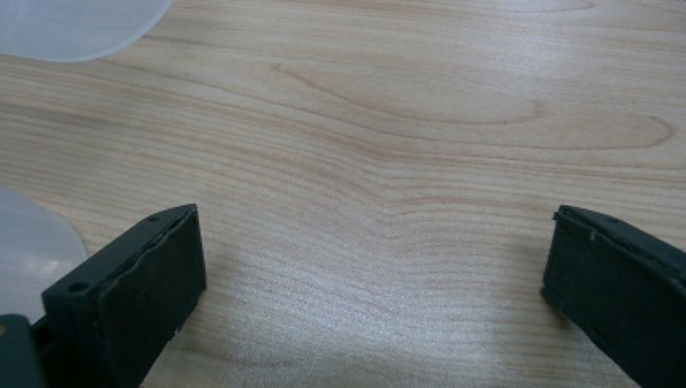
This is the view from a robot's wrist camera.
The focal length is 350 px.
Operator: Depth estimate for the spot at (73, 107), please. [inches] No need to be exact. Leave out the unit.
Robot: 5
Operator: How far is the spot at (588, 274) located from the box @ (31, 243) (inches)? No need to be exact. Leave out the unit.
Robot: 6
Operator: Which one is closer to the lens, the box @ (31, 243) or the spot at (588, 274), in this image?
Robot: spot at (588, 274)
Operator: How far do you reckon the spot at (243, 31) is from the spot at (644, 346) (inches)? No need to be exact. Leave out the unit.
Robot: 6
